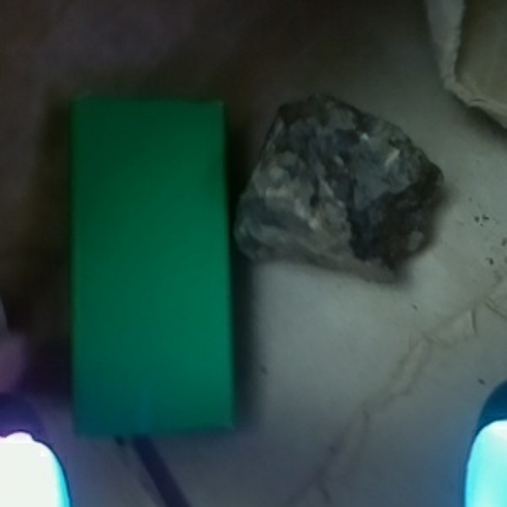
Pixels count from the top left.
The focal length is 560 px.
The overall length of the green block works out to 6.0 cm.
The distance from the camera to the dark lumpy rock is 8.9 cm.
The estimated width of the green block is 2.8 cm.
